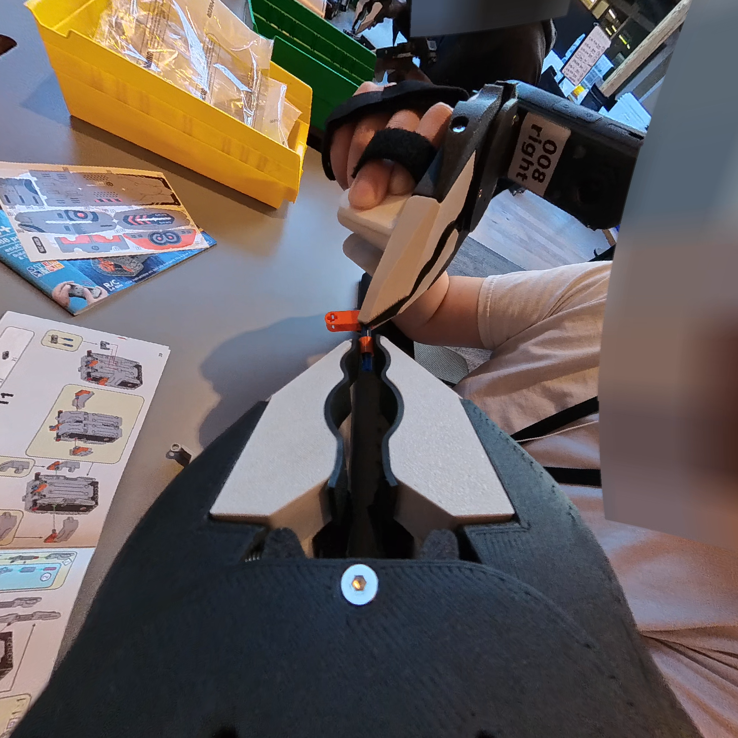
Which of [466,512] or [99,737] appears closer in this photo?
[99,737]

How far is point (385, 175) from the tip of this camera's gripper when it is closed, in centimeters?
8.5

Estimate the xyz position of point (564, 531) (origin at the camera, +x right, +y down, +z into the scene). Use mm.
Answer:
(39, 32, 61)

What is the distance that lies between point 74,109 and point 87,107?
0.061 ft

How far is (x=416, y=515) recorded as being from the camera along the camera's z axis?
0.07 metres

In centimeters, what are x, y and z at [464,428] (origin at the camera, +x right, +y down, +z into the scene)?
(2.6, 1.6, 8.5)

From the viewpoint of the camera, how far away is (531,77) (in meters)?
0.77

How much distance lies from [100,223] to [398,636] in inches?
18.72

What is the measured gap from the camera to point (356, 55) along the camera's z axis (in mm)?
687

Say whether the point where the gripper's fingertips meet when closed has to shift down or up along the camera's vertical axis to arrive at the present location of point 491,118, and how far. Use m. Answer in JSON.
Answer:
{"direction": "up", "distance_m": 0.111}

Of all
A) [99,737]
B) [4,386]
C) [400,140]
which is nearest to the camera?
[99,737]

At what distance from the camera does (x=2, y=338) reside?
0.26 metres

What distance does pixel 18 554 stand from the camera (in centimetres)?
21.5

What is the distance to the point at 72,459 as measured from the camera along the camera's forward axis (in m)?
0.25

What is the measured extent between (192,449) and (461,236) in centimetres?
30.2

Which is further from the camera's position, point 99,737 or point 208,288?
point 208,288

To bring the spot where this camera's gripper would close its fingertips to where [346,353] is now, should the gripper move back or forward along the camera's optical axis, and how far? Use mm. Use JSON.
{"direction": "back", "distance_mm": 33}

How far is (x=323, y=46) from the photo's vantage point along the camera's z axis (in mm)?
667

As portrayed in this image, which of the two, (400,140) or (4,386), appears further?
(4,386)

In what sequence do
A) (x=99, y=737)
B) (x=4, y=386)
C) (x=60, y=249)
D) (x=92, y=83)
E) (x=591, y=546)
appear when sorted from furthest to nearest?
(x=92, y=83) → (x=60, y=249) → (x=4, y=386) → (x=591, y=546) → (x=99, y=737)

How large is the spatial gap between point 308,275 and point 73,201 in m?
0.27

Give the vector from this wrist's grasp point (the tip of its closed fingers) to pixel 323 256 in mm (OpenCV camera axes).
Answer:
(-75, -172, 360)

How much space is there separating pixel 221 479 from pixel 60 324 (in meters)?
0.34

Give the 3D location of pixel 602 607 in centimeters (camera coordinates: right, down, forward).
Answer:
(3.8, 3.9, 5.1)

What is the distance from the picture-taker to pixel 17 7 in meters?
0.42

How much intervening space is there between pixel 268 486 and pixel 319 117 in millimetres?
770

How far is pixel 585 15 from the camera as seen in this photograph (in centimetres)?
399.1
